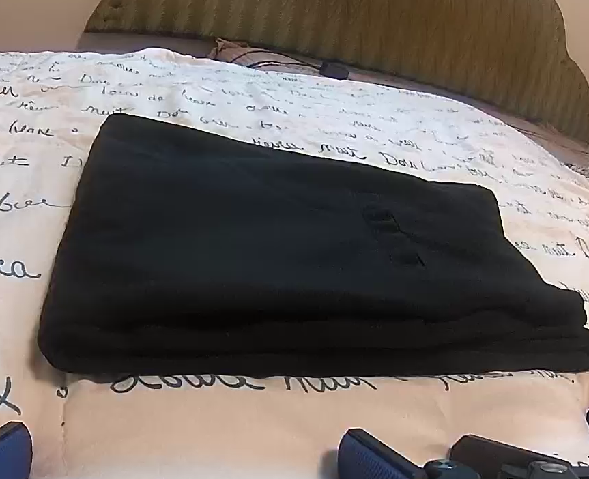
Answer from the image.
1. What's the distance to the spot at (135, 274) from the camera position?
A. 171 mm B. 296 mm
A. 171 mm
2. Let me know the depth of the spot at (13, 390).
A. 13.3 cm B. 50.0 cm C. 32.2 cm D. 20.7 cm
A. 13.3 cm
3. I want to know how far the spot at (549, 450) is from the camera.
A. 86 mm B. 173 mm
B. 173 mm
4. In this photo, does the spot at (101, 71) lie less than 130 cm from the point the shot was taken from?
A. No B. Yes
B. Yes
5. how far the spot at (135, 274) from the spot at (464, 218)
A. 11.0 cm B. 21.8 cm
B. 21.8 cm
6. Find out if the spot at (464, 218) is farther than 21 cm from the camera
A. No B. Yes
B. Yes
